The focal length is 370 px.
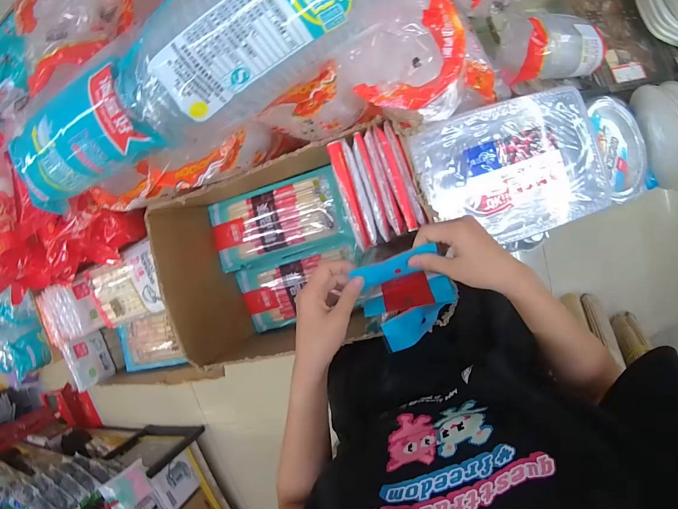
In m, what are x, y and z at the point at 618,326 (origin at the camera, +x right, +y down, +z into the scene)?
(1.027, 0.287, 1.047)

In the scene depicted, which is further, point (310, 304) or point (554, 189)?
point (554, 189)

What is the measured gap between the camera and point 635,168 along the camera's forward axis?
0.527m

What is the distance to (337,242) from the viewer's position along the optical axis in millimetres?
650

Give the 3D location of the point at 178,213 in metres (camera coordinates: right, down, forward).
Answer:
(-0.267, -0.064, 0.564)

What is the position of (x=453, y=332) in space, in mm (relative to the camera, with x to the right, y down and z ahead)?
(144, 100, 442)

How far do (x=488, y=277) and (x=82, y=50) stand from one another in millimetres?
504

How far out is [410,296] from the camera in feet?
1.254

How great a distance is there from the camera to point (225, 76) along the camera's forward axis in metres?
0.221

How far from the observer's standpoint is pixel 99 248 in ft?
1.806

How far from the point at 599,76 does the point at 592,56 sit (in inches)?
3.56

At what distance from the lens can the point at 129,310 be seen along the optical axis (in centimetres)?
60.6

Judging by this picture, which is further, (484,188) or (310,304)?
(484,188)

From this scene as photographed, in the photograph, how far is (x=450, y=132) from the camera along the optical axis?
0.463m

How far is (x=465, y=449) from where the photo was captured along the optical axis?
0.253 metres

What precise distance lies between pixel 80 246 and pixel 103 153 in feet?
1.188

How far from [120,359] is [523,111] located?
36.37 inches

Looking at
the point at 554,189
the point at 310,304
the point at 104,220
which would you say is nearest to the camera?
the point at 310,304

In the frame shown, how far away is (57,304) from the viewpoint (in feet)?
1.940

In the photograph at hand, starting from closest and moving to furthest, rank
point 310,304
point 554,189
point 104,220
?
point 310,304 → point 554,189 → point 104,220

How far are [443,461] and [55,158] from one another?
44.1 cm

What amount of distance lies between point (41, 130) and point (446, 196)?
1.617 ft
